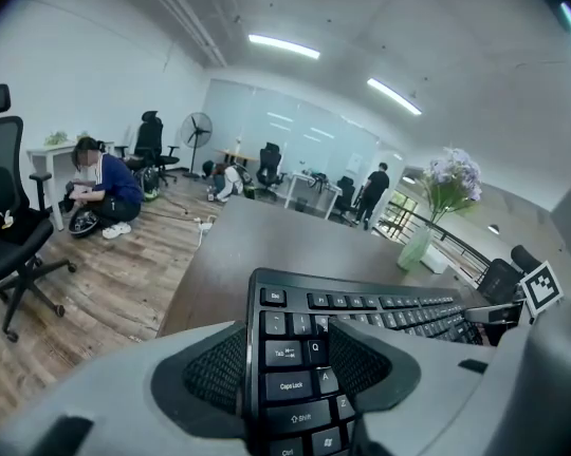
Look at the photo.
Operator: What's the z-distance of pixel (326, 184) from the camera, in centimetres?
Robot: 301.0 centimetres.
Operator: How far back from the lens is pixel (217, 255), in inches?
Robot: 7.8 inches.
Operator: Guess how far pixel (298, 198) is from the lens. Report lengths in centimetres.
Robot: 339.9 centimetres.
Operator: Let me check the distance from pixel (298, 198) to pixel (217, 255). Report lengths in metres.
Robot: 3.290 metres.
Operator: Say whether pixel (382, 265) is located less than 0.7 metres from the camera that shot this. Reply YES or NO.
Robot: YES.
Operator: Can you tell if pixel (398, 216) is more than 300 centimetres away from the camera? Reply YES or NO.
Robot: YES.
